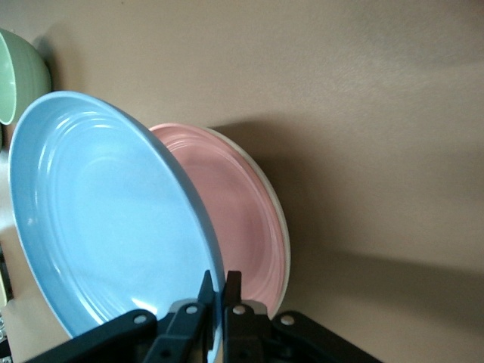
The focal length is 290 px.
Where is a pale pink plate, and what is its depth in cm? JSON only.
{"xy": [242, 219], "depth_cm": 24.3}
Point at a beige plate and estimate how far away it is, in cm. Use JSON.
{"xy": [285, 235], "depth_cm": 21.0}
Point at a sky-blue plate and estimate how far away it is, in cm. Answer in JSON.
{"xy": [107, 219], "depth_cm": 19.3}
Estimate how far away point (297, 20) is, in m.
0.199
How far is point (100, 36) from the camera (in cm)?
34.5
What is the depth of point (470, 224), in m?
0.162
